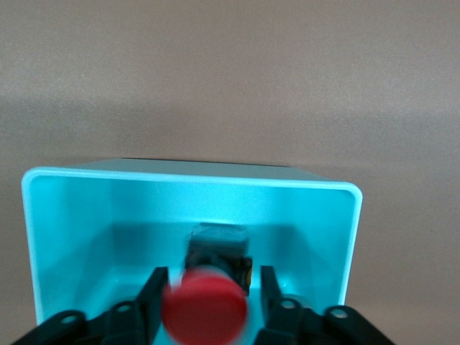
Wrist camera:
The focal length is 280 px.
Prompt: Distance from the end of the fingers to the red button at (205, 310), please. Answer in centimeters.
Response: 4.1cm.

